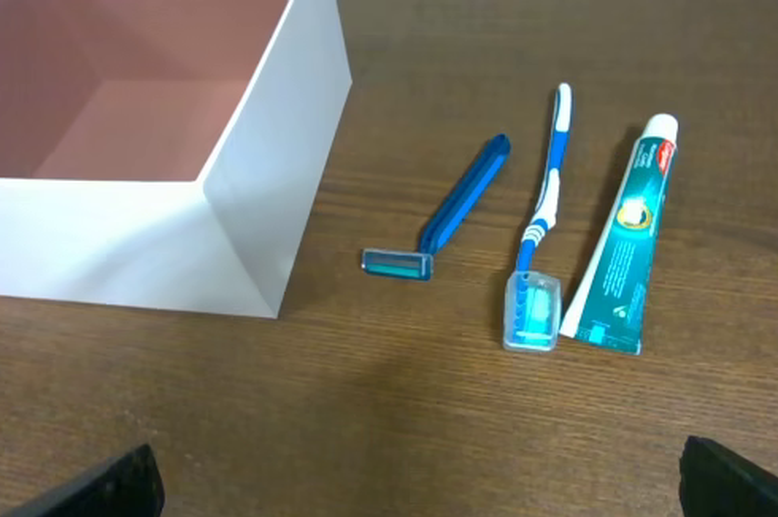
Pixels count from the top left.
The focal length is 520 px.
gripper pushed 0.2 meters where it points... still short of the blue razor at <385, 262>? Yes or no?
no
Estimate depth: the blue-and-white toothbrush at <529, 314>. Tell me briefly.
Looks like 0.230 meters.
how much left or right till im lined up with the blue-and-white toothbrush at <529, 314>
Tell me briefly.
Close to 0.054 meters right.
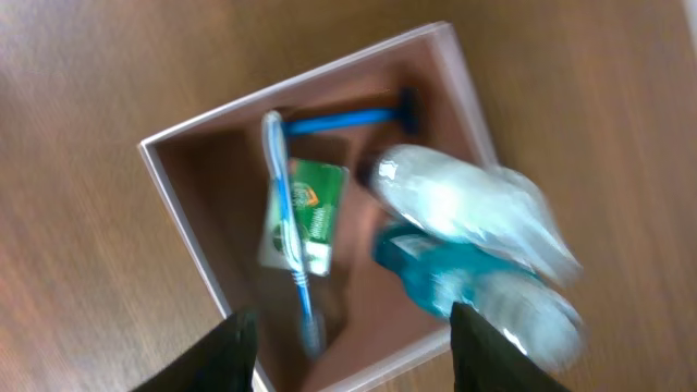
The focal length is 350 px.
gripper pushed 0.09 meters where it points... still short of the blue-and-white toothbrush at <272, 125>? Yes or no?
yes
how much left or right till im lined up with the blue-and-white toothbrush at <272, 125>
Tell me briefly.
Close to 0.059 meters left.
